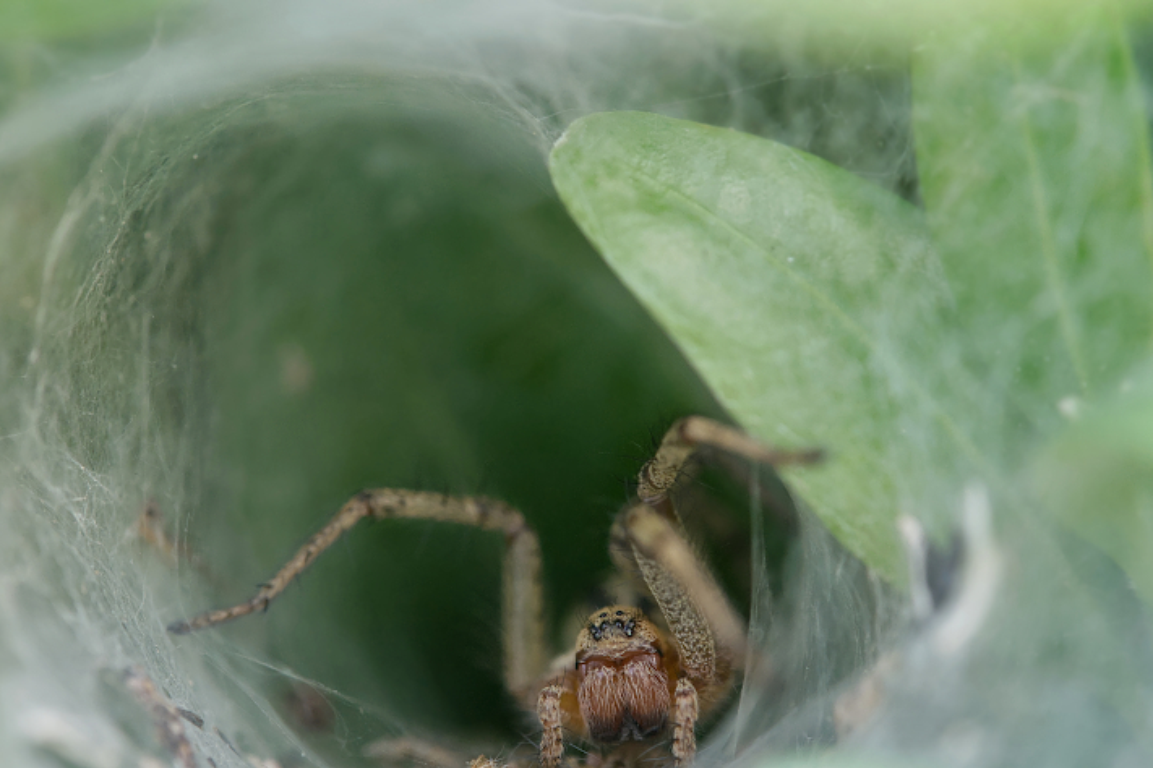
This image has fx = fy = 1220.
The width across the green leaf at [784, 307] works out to 0.4 in.
